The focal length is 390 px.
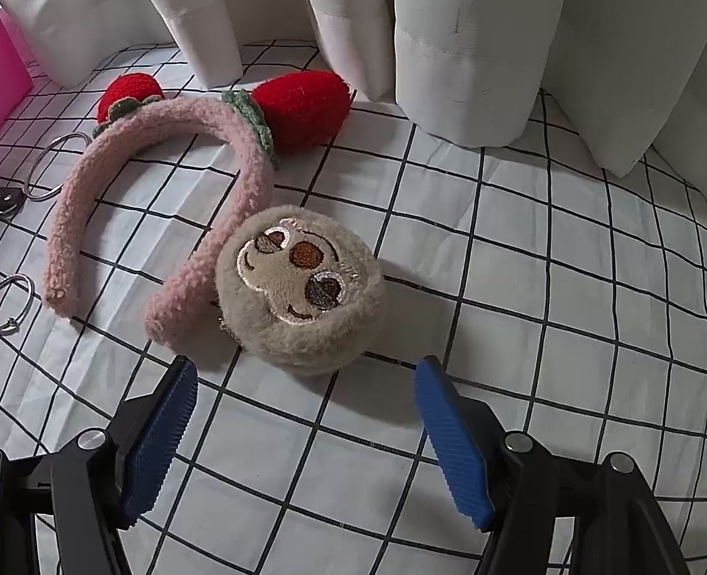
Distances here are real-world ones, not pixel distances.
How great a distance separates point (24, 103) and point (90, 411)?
0.40 meters

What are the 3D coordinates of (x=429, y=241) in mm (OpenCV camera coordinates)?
(40, -24, 199)

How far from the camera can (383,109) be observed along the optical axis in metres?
0.24

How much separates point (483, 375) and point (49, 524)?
240 millimetres

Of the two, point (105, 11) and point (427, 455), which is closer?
point (427, 455)

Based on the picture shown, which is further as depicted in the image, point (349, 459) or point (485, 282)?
point (485, 282)

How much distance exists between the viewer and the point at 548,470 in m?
0.07

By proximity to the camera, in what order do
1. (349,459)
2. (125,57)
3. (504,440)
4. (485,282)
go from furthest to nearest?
1. (125,57)
2. (485,282)
3. (349,459)
4. (504,440)

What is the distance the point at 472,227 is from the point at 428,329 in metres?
0.06

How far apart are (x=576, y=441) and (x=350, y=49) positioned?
25.4 centimetres

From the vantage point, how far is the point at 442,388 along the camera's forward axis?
10.2cm

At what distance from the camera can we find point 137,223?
205 millimetres

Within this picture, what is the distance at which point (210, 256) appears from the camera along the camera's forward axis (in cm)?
16.6

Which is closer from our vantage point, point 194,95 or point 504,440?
point 504,440

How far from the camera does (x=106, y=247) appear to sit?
0.20m

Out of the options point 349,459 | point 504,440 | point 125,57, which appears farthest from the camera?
point 125,57

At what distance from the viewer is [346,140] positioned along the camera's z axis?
22.9 cm

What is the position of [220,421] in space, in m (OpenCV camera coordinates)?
(-0.060, 0.062, 0.162)

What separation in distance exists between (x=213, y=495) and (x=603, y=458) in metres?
0.19

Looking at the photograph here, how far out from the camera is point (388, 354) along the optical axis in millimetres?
175

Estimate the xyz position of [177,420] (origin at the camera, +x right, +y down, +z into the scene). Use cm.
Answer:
(-4.7, 3.7, 9.3)

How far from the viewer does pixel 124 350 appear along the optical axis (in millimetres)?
171

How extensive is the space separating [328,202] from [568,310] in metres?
0.14
